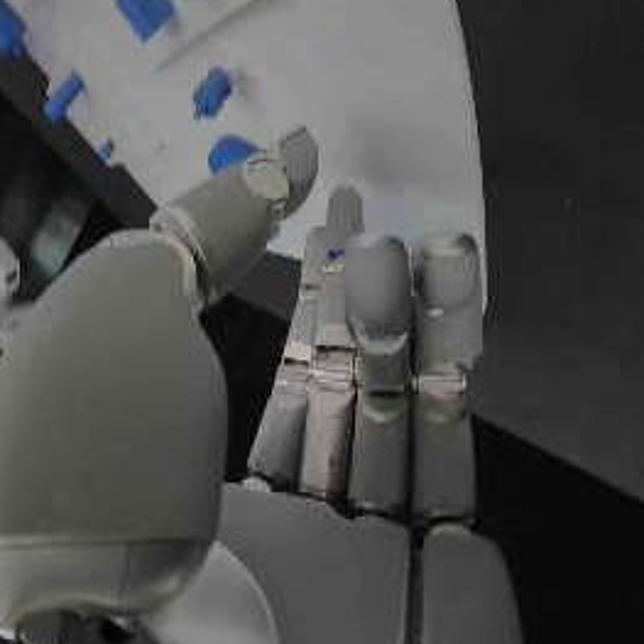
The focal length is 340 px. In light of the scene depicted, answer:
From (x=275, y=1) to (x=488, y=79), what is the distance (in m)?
0.082

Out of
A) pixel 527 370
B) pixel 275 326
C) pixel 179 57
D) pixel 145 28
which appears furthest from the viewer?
pixel 275 326

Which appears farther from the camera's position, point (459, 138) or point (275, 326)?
point (275, 326)

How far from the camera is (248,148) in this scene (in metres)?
0.182

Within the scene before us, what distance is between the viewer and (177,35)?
127mm

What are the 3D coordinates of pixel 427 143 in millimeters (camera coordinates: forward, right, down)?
(128, 45, -56)

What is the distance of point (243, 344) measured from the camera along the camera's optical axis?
2.581 feet

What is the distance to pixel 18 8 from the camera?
0.157 m

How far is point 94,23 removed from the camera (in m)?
0.146

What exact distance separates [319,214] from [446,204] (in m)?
0.087

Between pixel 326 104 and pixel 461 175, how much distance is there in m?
0.062

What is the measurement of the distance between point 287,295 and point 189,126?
23.0cm

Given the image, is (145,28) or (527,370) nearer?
(145,28)

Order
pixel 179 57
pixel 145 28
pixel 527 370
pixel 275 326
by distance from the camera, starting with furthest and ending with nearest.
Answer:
pixel 275 326 > pixel 527 370 > pixel 179 57 > pixel 145 28

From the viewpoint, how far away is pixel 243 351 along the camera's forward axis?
779mm

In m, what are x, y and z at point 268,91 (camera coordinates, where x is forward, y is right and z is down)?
(0.146, -0.022, -0.089)

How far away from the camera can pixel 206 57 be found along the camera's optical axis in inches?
5.66

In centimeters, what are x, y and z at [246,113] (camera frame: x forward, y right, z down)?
(16.8, -3.8, -9.2)

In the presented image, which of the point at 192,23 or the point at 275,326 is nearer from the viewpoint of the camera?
the point at 192,23

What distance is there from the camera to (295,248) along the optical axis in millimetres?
261

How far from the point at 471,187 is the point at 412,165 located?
1.04 inches

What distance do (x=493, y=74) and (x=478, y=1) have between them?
0.85 inches

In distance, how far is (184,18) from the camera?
11.6 centimetres
